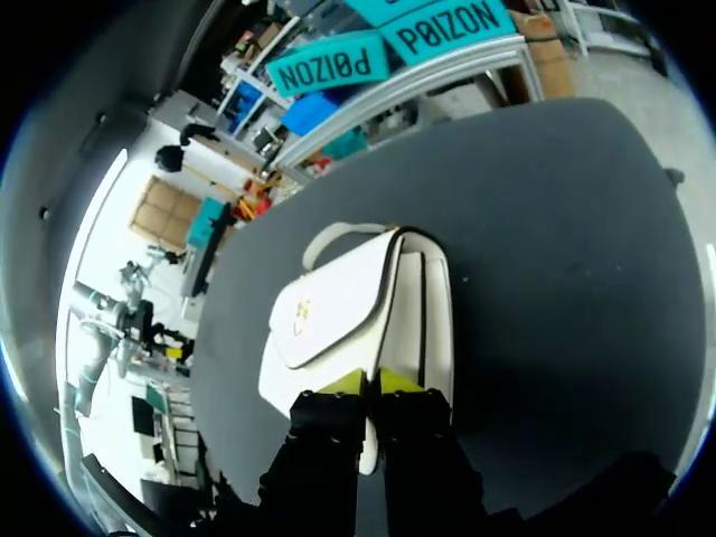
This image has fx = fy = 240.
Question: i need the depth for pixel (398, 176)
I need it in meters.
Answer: 0.290 meters

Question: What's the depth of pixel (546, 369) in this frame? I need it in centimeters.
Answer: 12.2 centimeters

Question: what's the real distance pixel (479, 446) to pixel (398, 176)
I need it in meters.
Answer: 0.308 meters

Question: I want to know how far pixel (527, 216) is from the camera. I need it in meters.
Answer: 0.167 meters

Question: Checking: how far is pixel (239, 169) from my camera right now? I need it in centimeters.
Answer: 300.9 centimeters

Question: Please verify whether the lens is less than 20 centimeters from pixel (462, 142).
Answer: no

